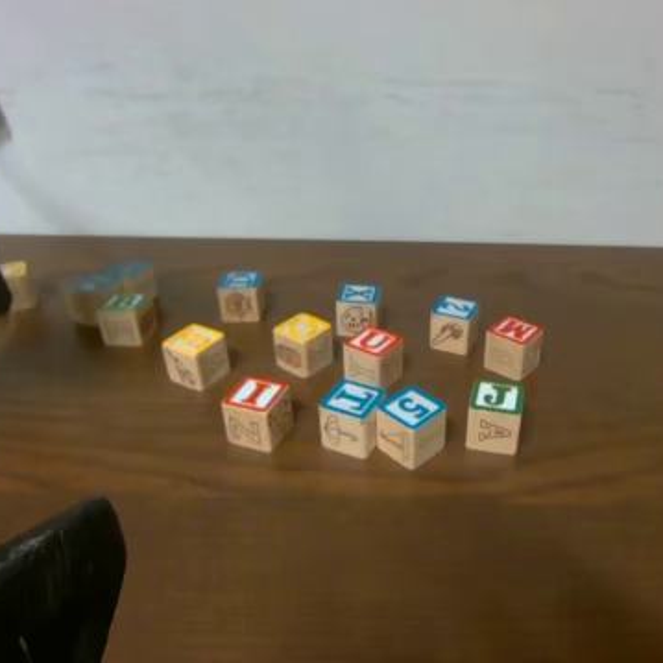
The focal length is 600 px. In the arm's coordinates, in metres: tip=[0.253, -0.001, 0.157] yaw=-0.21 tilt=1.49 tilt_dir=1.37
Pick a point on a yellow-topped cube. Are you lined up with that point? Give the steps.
Yellow-topped cube: pixel (301, 337)
Going straight down, the gripper lands: below the image
Gap right in the image: about -0.077 m
Gap up in the image: about 0.279 m
Image right, in the arm's axes = (cos(yaw), sin(yaw)) = (cos(-0.21), sin(-0.21)) = (0.978, -0.208)
Image up, in the arm's axes = (-sin(yaw), cos(yaw)) = (0.208, 0.978)
Move = gap right * image right + gap up * image up = -0.077 * (0.978, -0.208) + 0.279 * (0.208, 0.978) = (-0.017, 0.289) m
Goal = tip + move = (0.253, -0.001) + (-0.017, 0.289) = (0.236, 0.288) m
Distance to move = sqrt((-0.017)^2 + 0.289^2) = 0.289 m
Lined up (within 0.02 m)? 0.289 >= 0.02, so no
